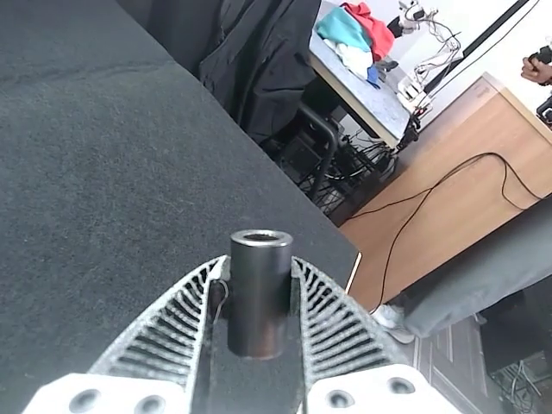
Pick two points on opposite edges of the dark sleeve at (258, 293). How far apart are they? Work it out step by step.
Physical size ≈ 1.9 cm
Edges: (229, 292), (289, 295)
Apparent size = √((289 - 229)² + (295 - 292)²) = 60 px
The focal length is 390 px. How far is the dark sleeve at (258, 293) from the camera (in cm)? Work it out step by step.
Distance = focal length · physical size / apparent size = 390 · 1.9 / 60 = 12.3 cm
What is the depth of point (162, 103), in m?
0.351
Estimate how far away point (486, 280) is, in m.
1.127
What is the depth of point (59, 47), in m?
0.315
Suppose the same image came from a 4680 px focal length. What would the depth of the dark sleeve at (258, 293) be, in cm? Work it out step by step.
Distance = focal length · physical size / apparent size = 4680 · 1.9 / 60 = 148.2 cm
